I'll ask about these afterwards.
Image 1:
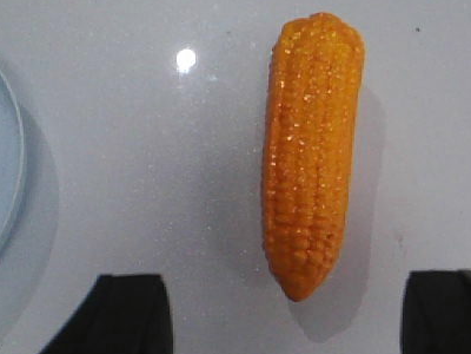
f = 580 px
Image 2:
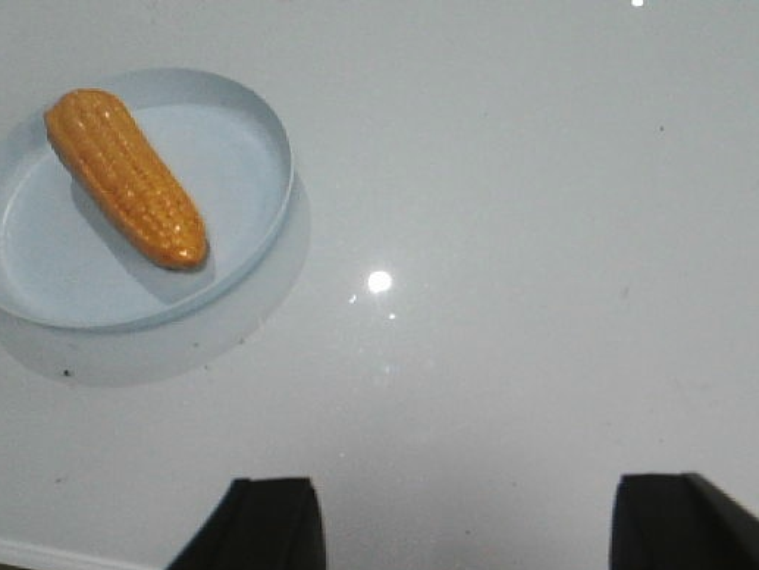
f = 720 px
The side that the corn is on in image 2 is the left.
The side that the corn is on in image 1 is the right.
